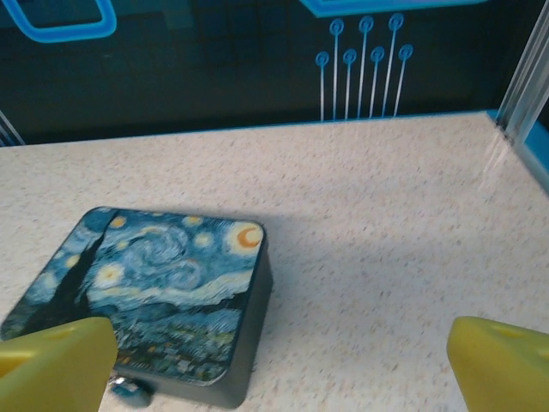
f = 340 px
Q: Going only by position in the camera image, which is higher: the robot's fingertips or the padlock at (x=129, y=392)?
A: the robot's fingertips
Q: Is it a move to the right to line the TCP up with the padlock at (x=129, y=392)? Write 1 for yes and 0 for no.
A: 0
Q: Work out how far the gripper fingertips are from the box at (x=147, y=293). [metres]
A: 0.180 m
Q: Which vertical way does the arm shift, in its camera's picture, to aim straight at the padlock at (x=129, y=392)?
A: down
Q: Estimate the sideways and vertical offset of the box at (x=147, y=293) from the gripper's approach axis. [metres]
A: left 0.095 m, then down 0.090 m
